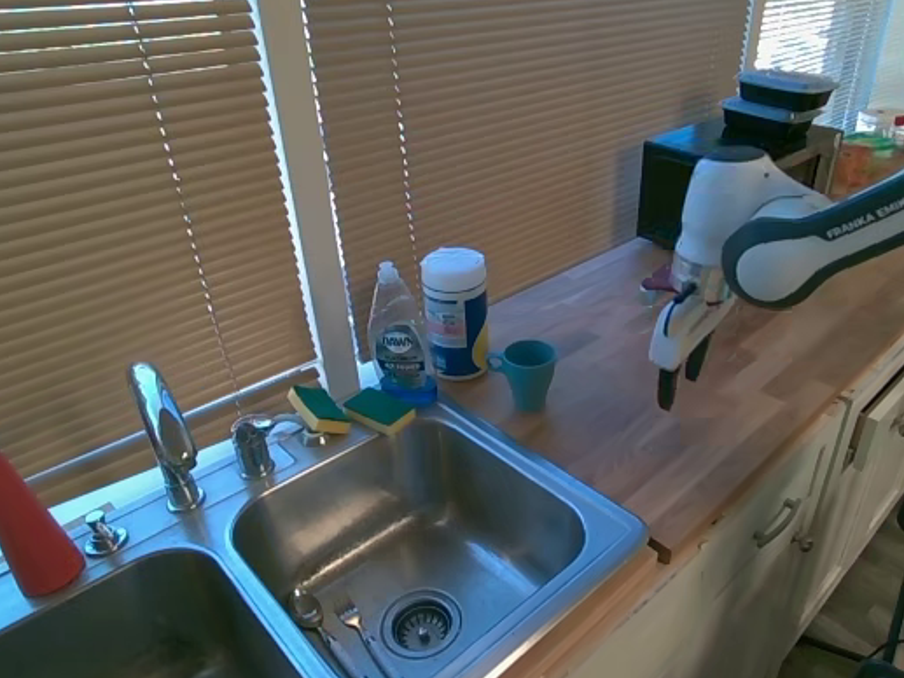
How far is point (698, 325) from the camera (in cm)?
89.6
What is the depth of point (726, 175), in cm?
78.8
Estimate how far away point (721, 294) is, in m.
0.86
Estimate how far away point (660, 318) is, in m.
0.85
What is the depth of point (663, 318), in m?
0.85
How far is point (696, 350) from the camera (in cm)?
100.0
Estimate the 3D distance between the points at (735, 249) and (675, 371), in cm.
22.6
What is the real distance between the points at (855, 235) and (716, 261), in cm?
18.5
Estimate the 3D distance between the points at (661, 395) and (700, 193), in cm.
28.6
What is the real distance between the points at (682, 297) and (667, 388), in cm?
15.1
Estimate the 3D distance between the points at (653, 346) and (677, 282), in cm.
8.8
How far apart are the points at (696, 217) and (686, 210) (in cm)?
2.1
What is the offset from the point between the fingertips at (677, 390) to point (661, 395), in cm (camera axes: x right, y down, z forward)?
-3.2, 0.4, -4.4
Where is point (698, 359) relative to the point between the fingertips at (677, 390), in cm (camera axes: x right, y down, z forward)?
3.1, -4.4, 0.4
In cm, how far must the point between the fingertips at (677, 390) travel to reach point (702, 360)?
5.5
